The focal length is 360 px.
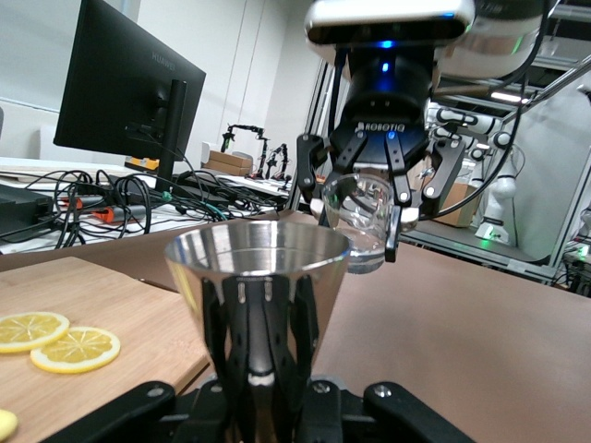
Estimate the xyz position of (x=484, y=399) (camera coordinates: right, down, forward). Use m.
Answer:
(0.202, 0.189, 0.386)

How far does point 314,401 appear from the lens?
10.8cm

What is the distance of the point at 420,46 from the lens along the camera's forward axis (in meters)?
0.280

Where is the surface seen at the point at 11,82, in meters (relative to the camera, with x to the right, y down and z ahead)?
(-1.612, -0.803, 1.991)

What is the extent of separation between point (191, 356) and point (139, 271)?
0.732 feet

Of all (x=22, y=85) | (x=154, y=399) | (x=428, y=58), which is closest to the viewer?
(x=154, y=399)

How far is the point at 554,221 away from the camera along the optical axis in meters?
1.880

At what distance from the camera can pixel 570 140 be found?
1985 millimetres

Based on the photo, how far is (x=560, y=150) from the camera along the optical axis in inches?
81.74

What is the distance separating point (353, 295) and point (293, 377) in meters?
0.533

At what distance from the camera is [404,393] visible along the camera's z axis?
11.2 centimetres

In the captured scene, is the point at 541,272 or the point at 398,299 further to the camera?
the point at 541,272

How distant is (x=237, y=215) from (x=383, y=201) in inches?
33.48

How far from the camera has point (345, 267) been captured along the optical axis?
0.100 meters

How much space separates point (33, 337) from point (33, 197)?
0.351 metres

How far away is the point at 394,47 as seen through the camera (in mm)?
278

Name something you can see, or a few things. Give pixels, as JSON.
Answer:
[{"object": "glass", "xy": [361, 217]}]

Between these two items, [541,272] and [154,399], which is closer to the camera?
[154,399]
